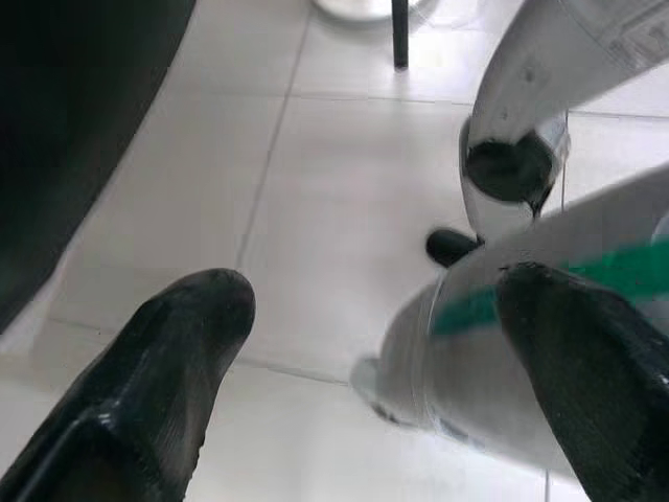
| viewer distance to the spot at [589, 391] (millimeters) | 72 |
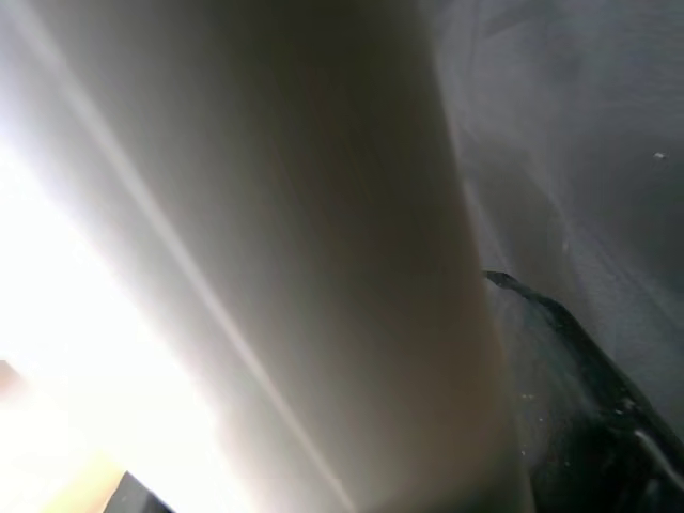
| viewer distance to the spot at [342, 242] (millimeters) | 61 |
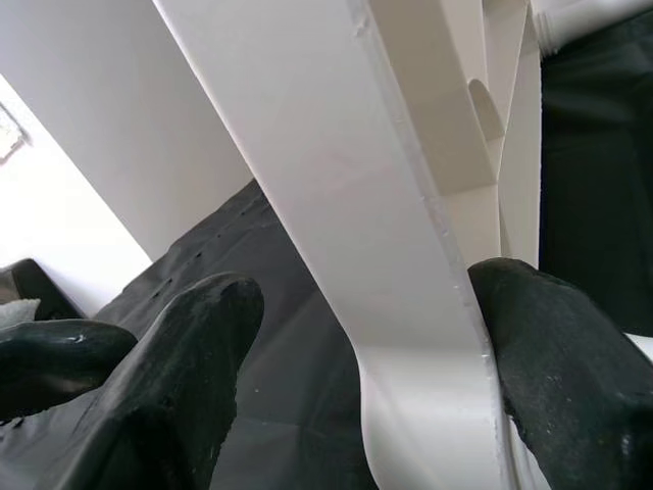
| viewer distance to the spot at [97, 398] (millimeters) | 62 |
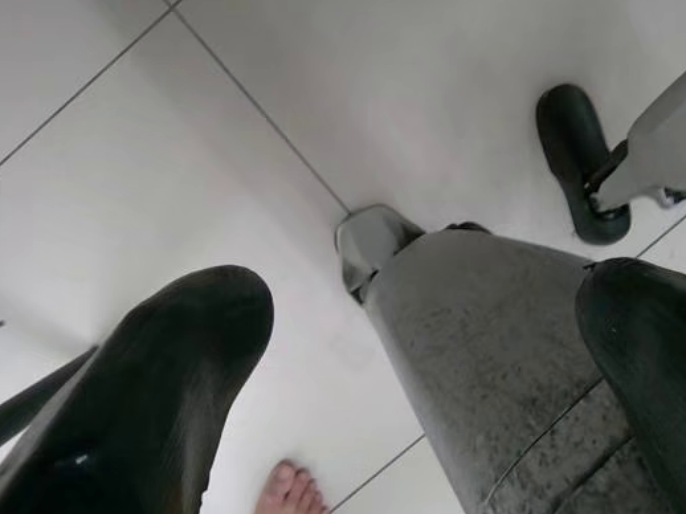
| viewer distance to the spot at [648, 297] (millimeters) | 79 |
